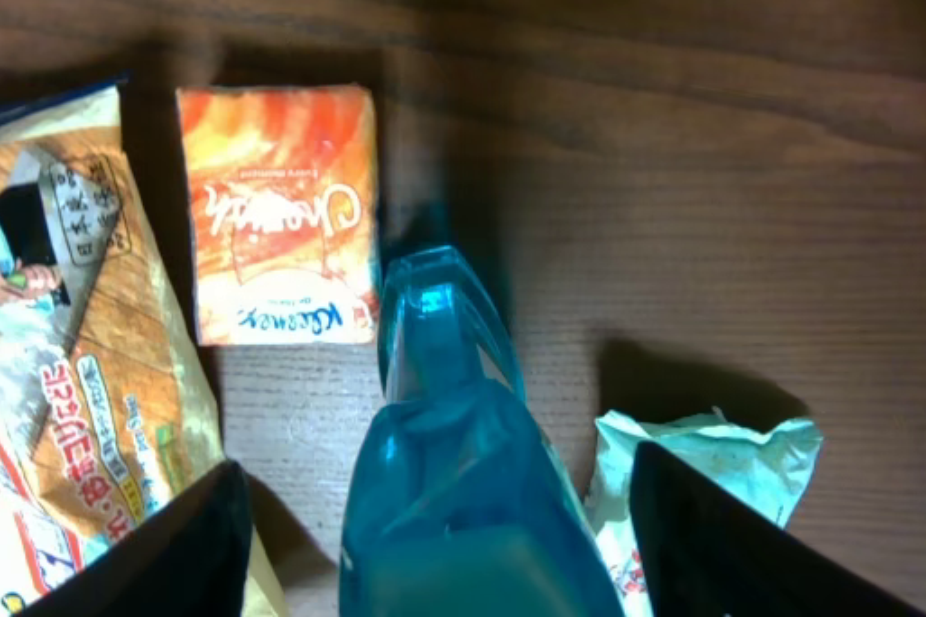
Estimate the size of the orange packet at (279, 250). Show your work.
True size ≈ 6.9 cm
Edge pixels: (276, 89), (281, 341)
Apparent size = √((281 − 276)² + (341 − 89)²) = 252 px
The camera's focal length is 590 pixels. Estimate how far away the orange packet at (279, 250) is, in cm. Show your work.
Depth = focal length × true size ÷ apparent size = 590 × 6.9 ÷ 252 = 16.2 cm
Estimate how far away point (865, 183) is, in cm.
18.3
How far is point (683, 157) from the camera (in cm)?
18.2
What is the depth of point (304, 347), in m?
0.200
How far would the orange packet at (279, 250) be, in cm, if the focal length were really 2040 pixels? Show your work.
Depth = focal length × true size ÷ apparent size = 2040 × 6.9 ÷ 252 = 55.9 cm
